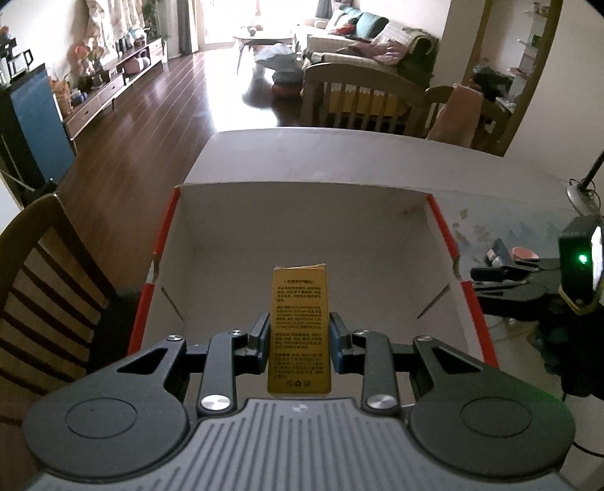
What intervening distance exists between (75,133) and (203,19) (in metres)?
3.10

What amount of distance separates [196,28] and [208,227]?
478.9cm

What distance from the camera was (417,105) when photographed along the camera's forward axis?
861 mm

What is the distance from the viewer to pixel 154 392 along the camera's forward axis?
0.06m

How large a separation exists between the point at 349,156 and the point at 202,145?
164.3 cm

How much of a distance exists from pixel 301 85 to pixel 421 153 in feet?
6.44

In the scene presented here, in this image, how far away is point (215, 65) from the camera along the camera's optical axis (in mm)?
2953

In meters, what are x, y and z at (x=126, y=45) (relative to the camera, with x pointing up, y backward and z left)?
(2.518, -2.234, 2.107)

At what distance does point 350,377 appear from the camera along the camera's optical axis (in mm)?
267

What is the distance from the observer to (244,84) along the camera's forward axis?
2.53 metres

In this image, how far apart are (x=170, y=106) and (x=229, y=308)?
2629 mm

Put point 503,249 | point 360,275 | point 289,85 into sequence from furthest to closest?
point 289,85 > point 503,249 > point 360,275

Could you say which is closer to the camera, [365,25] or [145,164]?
[145,164]

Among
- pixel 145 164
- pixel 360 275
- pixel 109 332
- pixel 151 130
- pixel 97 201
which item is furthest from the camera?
pixel 151 130

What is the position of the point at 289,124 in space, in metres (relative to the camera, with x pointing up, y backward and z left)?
(0.995, -2.044, 0.081)

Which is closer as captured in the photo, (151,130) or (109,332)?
(109,332)

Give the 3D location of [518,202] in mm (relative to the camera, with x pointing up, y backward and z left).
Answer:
(115, -493, -497)

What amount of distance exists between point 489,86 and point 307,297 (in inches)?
150.82

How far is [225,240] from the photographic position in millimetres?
330

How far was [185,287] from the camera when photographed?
0.964 ft

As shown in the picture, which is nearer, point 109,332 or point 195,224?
point 195,224

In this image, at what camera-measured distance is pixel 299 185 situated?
0.919 feet

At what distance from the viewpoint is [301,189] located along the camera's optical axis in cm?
28.4
